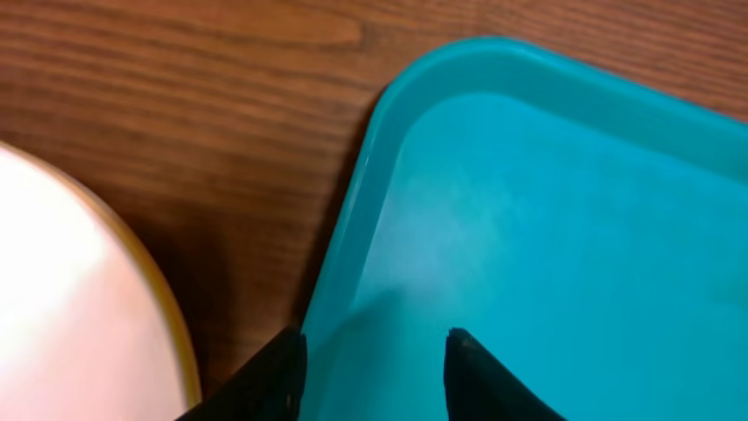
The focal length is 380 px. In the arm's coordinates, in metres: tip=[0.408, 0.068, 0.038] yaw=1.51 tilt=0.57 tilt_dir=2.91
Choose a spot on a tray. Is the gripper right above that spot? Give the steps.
Tray: pixel (541, 229)
Where the gripper would land: (361, 316)
Error right in the picture: about 0.071 m
Error up in the picture: about 0.032 m
Picture right, in the arm's axes = (cos(yaw), sin(yaw)) = (cos(1.51), sin(1.51)) = (0.061, 0.998)
Picture up, in the arm's axes = (-sin(yaw), cos(yaw)) = (-0.998, 0.061)
Move = error right * picture right + error up * picture up = 0.071 * (0.061, 0.998) + 0.032 * (-0.998, 0.061) = (-0.028, 0.073) m
New position = tip + move = (0.408, 0.068) + (-0.028, 0.073) = (0.380, 0.141) m
Distance to move = sqrt((-0.028)^2 + 0.073^2) = 0.078 m
Lined up (within 0.02 m)? 0.078 >= 0.02, so no
